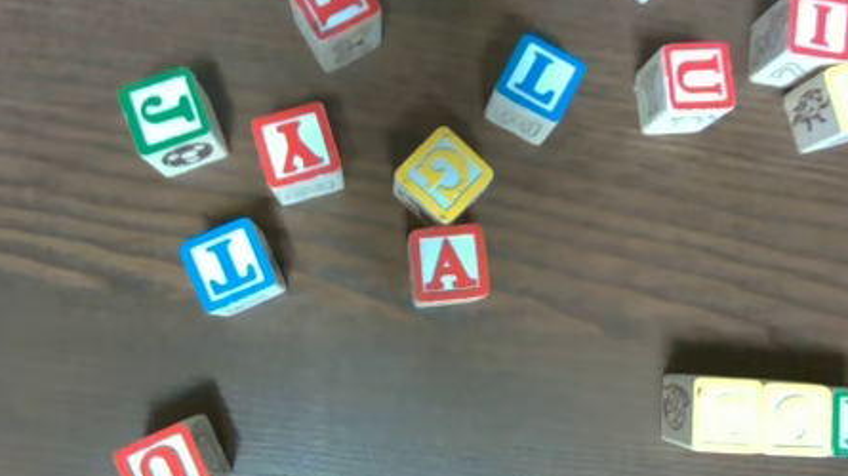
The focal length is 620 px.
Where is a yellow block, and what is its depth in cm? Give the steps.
Pixel: (444, 176)
Endpoints: (417, 203), (472, 148)
Span in pixels = sqrt((472 - 417)^2 + (203 - 148)^2) = 78 px
Real span ≈ 3.2 cm
Distance = focal length * real span / span in pixels = 620 * 3.2 / 78 = 25.4 cm
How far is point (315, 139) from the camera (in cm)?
24.9
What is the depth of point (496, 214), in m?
0.284
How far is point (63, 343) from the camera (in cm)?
26.6
